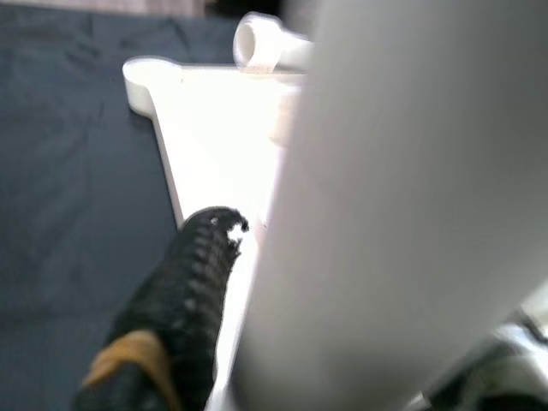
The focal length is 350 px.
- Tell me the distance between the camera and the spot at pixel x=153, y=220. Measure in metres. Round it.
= 0.25
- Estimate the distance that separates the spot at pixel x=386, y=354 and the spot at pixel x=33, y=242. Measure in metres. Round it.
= 0.23
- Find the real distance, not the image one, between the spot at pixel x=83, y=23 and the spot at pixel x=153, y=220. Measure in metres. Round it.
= 0.41
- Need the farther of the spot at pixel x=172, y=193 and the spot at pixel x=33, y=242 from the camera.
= spot at pixel x=172, y=193
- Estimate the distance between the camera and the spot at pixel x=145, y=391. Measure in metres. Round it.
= 0.07
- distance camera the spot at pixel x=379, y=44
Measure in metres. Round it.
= 0.05
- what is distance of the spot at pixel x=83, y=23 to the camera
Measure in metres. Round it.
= 0.49
